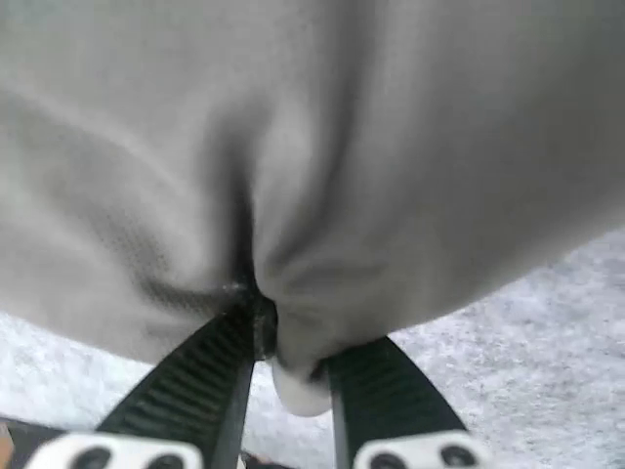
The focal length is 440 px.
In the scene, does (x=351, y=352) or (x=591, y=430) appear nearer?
(x=351, y=352)

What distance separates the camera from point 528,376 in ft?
0.502

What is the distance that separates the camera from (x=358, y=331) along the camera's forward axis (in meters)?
0.116

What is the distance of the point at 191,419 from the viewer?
0.084 meters

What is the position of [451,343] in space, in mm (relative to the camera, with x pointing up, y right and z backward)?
(-35, 41, -141)

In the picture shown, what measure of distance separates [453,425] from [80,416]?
21.7 cm

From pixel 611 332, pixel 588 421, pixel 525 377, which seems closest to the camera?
pixel 611 332

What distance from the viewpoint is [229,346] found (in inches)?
4.18

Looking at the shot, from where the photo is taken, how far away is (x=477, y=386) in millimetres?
162

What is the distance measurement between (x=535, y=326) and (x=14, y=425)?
269 mm

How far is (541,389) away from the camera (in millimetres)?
159

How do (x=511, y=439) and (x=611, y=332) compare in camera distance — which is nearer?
(x=611, y=332)

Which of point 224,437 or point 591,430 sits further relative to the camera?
point 591,430

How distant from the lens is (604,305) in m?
0.119

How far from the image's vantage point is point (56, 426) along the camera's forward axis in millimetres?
246

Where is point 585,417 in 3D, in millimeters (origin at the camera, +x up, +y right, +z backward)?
(-72, 104, -174)

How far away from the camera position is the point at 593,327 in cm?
12.8

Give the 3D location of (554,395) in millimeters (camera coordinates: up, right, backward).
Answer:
(-59, 85, -162)

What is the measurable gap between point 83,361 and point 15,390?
0.065 meters

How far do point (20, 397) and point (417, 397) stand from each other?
0.213m

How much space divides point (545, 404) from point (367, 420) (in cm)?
11.6

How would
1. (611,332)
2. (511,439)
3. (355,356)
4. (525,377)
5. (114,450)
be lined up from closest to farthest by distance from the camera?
(114,450) → (355,356) → (611,332) → (525,377) → (511,439)
